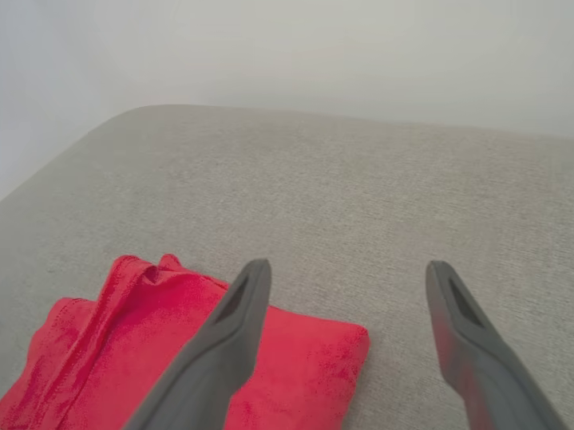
pixel column 219, row 189 depth from viewpoint = 43.4 cm
lens-to-garment at column 303, row 387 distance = 23.1 cm
pixel column 549, row 61 z-depth = 46.7 cm
distance from the garment at column 303, row 387 to pixel column 96, row 400 = 13.8 cm
farther object (pixel column 172, row 174 | pixel column 180, row 43) = pixel column 180, row 43
shallower of pixel column 332, row 16 and pixel column 421, row 316 = pixel column 421, row 316
pixel column 96, row 400 z distance from camera = 27.1 cm
